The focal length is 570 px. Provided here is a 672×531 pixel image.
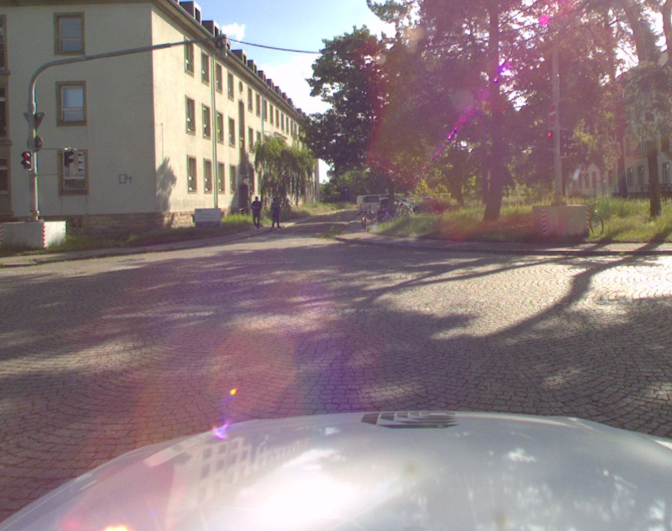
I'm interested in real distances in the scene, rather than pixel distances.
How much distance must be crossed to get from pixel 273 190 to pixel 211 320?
43.3 metres

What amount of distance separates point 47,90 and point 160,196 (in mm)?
7590

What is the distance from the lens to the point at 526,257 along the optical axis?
13.2m

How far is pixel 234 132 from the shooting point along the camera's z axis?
43.9 m

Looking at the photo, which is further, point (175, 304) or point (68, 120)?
point (68, 120)

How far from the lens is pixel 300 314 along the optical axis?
7.92 meters

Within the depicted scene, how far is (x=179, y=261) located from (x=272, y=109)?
4478 cm

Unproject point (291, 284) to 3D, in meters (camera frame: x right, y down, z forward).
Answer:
(-0.73, 0.30, 10.32)

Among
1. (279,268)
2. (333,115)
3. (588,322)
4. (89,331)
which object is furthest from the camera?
(333,115)

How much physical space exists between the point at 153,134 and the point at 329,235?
451 inches

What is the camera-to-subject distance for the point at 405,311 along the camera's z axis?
7.67 m

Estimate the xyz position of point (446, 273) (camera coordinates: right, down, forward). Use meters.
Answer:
(2.16, 0.14, 10.88)

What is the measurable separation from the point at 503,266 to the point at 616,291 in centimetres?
340

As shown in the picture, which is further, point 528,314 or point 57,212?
point 57,212

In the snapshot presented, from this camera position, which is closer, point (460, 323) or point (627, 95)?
point (460, 323)

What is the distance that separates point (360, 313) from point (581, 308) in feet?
9.45

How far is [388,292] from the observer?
9160 mm

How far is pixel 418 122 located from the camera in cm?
2060

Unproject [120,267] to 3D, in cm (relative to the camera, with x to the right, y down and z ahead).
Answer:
(-517, -2, 1490)

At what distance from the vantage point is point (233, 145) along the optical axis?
43.9 m

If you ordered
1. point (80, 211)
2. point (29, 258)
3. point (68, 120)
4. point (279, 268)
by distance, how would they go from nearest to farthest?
point (279, 268), point (29, 258), point (80, 211), point (68, 120)

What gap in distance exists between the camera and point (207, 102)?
124 ft

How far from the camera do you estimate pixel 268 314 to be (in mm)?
7976
